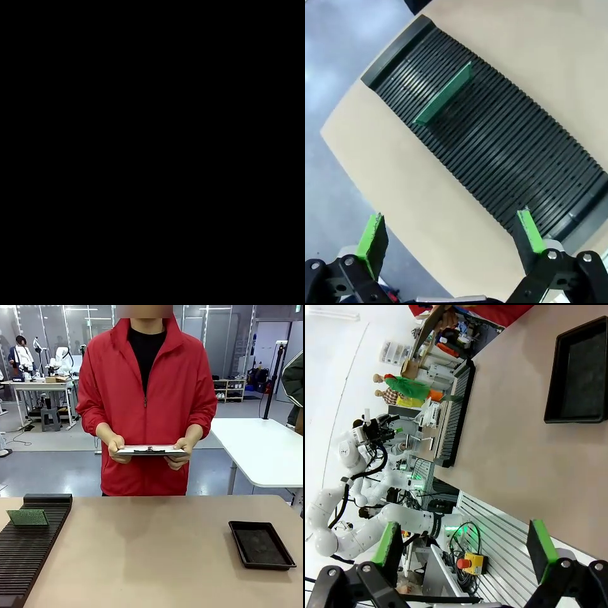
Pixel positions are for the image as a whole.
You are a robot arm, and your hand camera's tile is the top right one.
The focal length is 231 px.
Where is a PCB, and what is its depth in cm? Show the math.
Position in the image: (443, 94)
Edge pixels: (418, 124), (471, 68)
Size in the image = √((471 − 418)² + (124 − 68)²) = 77 px
Actual size ≈ 12.2 cm
Distance from the camera = focal length × actual size / size in the image = 231 × 12.2 / 77 = 36.6 cm
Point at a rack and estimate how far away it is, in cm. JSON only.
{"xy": [516, 157], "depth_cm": 35.0}
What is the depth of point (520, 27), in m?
0.391
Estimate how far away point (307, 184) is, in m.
1.677
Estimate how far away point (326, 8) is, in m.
1.940
